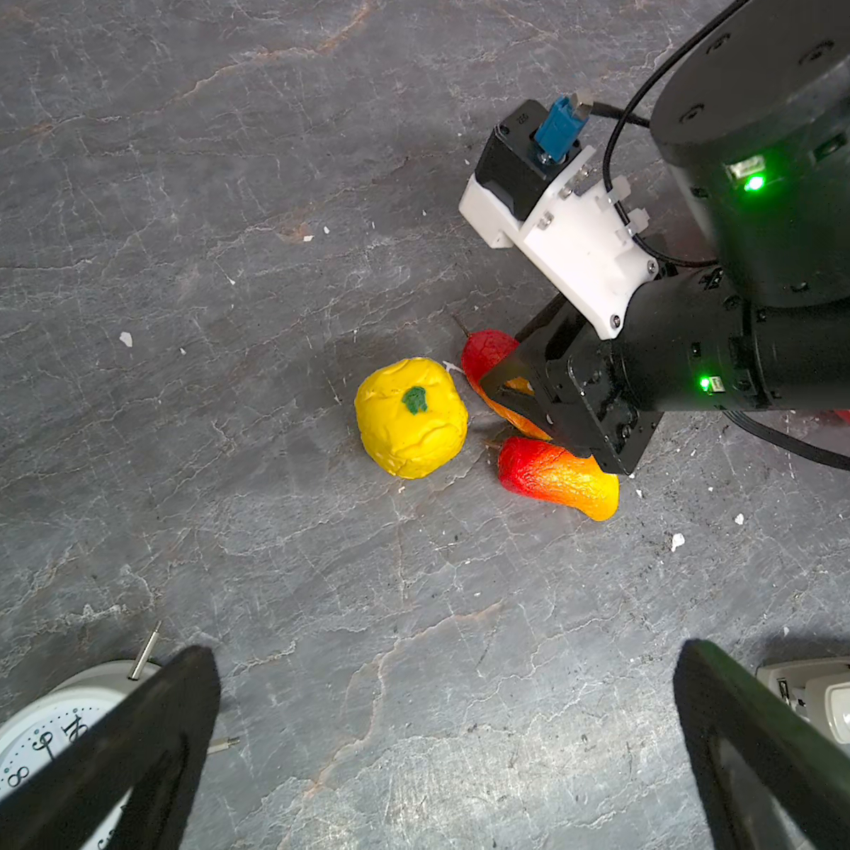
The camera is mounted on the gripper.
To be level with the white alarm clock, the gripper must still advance 2.9 inches.
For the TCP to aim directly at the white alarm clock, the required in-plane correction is 6.7 inches to the left and 4.8 inches down.
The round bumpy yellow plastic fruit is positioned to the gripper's left.
